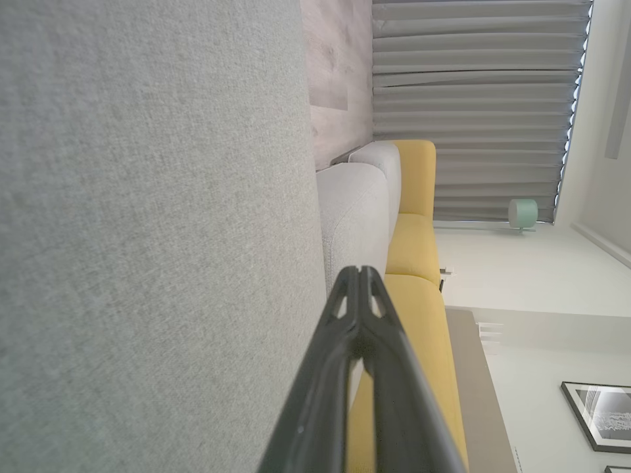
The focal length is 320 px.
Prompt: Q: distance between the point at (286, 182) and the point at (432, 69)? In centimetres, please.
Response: 352.8 centimetres

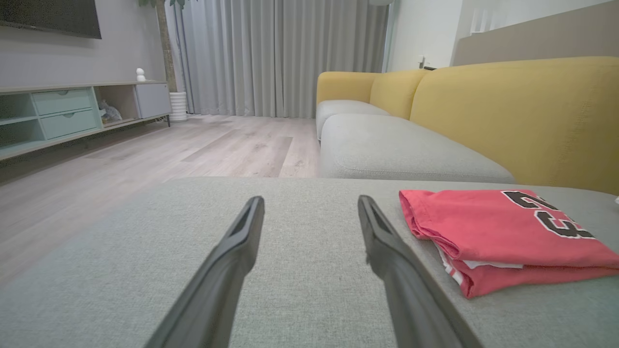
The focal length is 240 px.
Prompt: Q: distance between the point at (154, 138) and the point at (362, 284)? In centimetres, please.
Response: 255.1 centimetres

